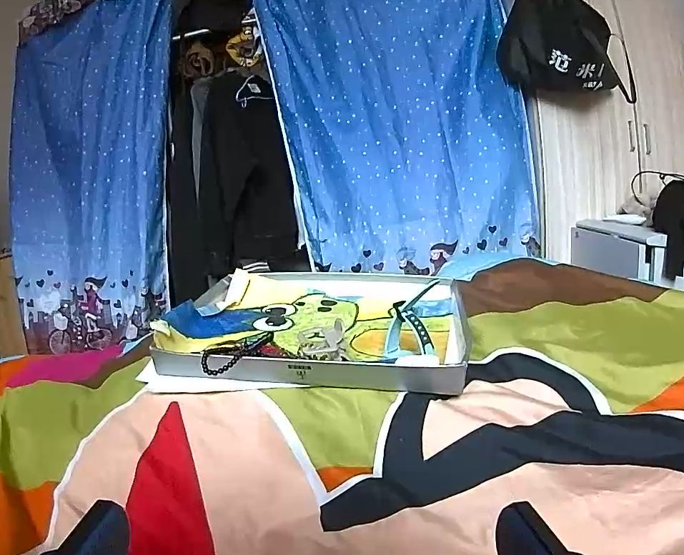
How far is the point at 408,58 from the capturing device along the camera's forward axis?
112.1 cm

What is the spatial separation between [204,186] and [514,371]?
100.0 cm

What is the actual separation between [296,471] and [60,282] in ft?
4.13

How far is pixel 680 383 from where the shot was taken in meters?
0.37

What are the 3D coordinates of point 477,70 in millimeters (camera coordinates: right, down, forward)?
(368, -587, 1077)

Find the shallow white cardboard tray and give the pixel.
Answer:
(458, 338)

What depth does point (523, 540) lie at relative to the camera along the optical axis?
0.267ft

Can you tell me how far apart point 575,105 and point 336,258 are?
878 millimetres

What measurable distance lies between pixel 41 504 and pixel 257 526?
23.5 cm

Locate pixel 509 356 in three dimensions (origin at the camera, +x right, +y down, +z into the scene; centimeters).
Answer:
(19.2, 8.3, 47.2)

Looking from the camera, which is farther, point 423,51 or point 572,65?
point 423,51

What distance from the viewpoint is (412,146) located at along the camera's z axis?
3.799 feet

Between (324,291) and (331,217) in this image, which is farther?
(331,217)

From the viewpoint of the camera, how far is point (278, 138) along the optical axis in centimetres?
124.4

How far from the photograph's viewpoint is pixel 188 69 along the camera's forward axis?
119.0 centimetres

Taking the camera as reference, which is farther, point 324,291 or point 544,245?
point 544,245

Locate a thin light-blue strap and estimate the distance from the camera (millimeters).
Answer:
[409,317], 579 millimeters

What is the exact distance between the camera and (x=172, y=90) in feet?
3.82

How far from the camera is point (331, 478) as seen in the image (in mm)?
350
